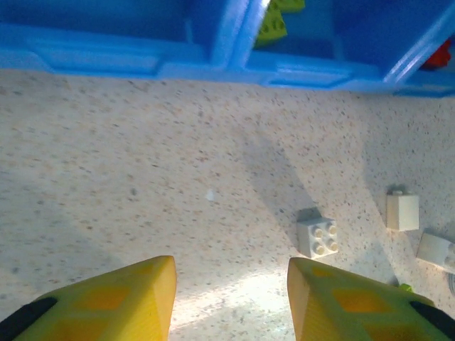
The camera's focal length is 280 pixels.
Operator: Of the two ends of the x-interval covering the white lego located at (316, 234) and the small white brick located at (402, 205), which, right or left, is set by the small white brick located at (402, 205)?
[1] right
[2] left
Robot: 1
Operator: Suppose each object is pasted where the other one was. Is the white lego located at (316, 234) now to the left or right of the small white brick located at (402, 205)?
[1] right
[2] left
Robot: 1
